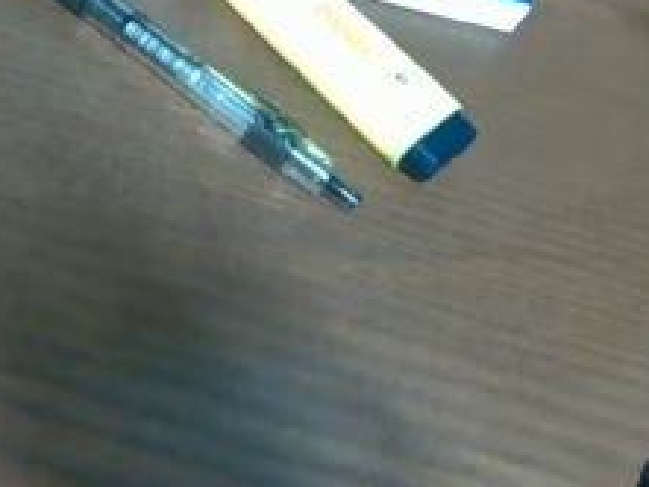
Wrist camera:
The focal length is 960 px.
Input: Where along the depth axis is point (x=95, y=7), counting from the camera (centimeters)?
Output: 24.3 cm
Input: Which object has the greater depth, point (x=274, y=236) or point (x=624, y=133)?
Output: Point (x=624, y=133)
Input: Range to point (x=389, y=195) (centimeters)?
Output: 25.4 cm
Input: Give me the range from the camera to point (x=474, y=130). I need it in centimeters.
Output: 25.7 cm
